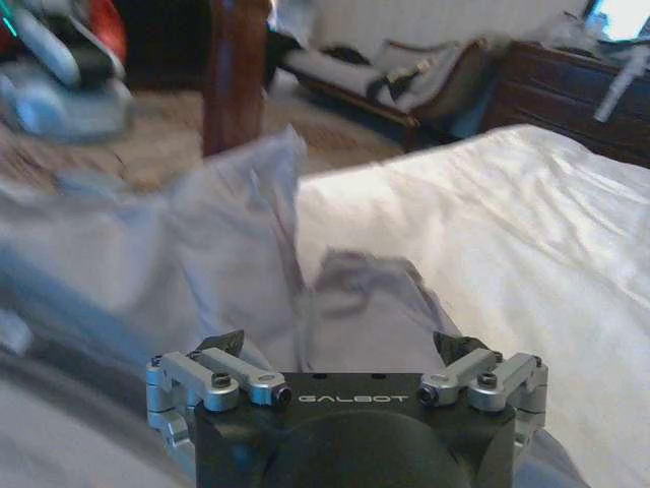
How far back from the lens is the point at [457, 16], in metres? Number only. 3.13
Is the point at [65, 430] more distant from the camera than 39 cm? no
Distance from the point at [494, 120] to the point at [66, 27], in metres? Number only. 2.57
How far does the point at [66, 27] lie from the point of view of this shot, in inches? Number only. 75
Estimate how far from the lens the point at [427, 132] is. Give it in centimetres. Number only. 320
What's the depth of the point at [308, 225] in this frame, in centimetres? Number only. 46
